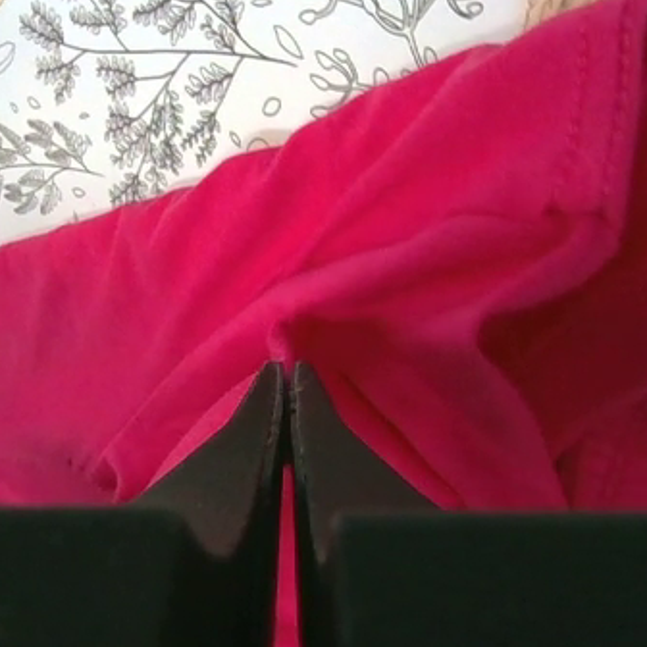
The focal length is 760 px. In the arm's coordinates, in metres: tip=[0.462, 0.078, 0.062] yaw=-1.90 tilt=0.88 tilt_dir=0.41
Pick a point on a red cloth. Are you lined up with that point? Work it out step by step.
Red cloth: pixel (518, 253)
Where the gripper would land if lowered vertically: (350, 348)
Offset right in the image ≈ 0.036 m
Offset up in the image ≈ 0.026 m
Image right, in the arm's axes = (cos(yaw), sin(yaw)) = (cos(-1.90), sin(-1.90)) = (-0.323, -0.946)
Image up, in the arm's axes = (-sin(yaw), cos(yaw)) = (0.946, -0.323)
Move = offset right × image right + offset up × image up = 0.036 × (-0.323, -0.946) + 0.026 × (0.946, -0.323) = (0.013, -0.042) m
Goal = tip + move = (0.462, 0.078) + (0.013, -0.042) = (0.475, 0.036) m
Length of the move = √(0.013² + (-0.042)²) = 0.044 m
Lined up (within 0.02 m)? 0.044 ≥ 0.02, so no
